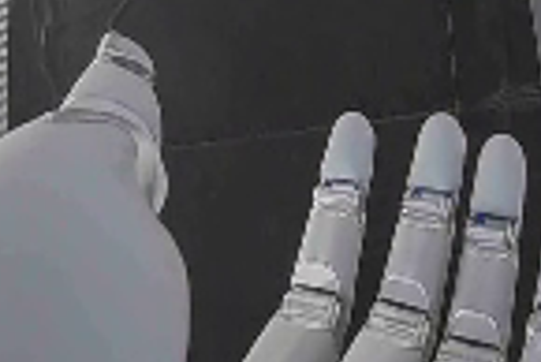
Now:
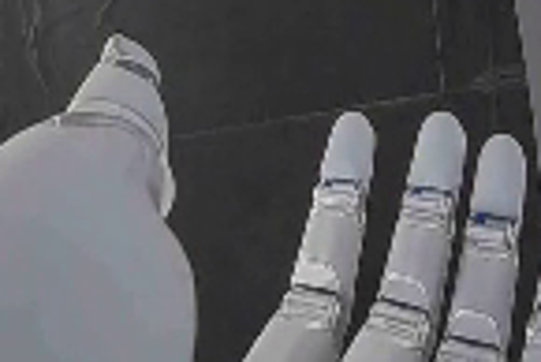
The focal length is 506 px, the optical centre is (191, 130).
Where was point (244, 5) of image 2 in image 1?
[258, 16]
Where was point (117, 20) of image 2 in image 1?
[123, 23]
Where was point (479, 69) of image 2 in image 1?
[494, 85]
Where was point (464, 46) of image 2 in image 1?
[479, 65]
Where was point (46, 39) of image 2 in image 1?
[57, 42]
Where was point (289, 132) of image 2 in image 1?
[298, 141]
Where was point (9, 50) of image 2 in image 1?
[19, 52]
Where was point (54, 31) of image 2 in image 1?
[65, 35]
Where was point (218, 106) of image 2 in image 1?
[230, 116]
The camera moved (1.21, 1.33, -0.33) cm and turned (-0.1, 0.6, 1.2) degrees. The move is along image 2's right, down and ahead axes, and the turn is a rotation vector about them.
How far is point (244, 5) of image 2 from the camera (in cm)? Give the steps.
In image 1: (258, 16)
Lens distortion: too large to triangulate
Estimated depth ≈ 98.7 cm
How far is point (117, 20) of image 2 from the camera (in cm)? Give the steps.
In image 1: (123, 23)
Lens distortion: too large to triangulate
Estimated depth ≈ 118.4 cm
